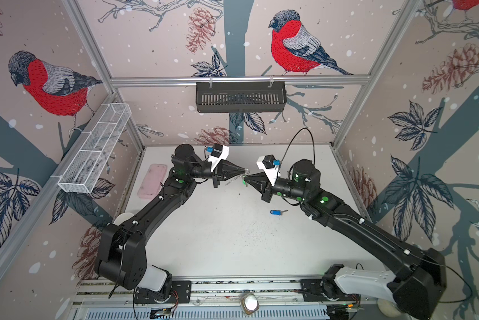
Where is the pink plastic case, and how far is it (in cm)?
(151, 183), 107.0 cm
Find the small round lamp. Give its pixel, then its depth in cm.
(250, 303), 62.9 cm
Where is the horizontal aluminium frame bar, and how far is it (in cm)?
(346, 78), 95.4 cm
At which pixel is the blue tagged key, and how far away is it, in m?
(278, 213), 0.950 m
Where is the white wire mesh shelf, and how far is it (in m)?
(96, 149), 0.804 m
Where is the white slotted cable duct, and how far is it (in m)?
(294, 314), 0.703 m
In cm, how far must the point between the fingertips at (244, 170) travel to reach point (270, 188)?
10.7
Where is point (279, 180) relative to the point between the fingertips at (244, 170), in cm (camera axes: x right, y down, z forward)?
10.6, 2.7, -4.4
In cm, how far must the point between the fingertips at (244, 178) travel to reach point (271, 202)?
11.8
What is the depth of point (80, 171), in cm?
72.9
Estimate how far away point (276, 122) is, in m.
1.186
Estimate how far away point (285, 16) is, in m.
0.805
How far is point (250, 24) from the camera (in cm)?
82.3
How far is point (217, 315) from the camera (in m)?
0.706
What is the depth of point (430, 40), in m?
0.671
